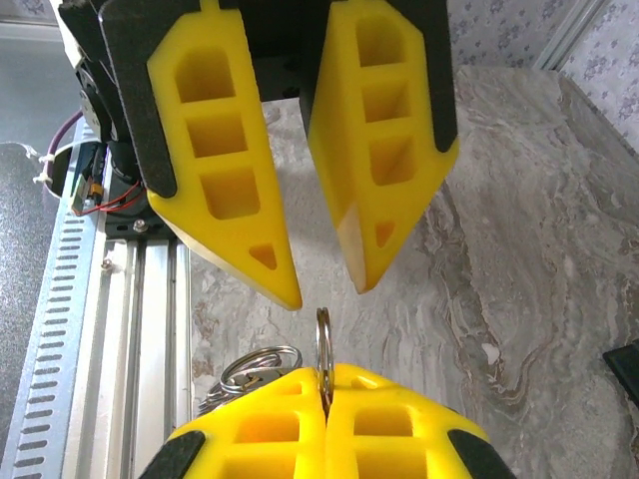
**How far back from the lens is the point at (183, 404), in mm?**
About 319 mm

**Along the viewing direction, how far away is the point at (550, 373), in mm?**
About 392 mm

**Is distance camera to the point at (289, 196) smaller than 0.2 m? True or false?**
False

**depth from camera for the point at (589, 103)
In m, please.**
About 0.725 m

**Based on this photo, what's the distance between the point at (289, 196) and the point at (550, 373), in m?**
About 0.338 m

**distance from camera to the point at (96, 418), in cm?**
About 30.3 cm

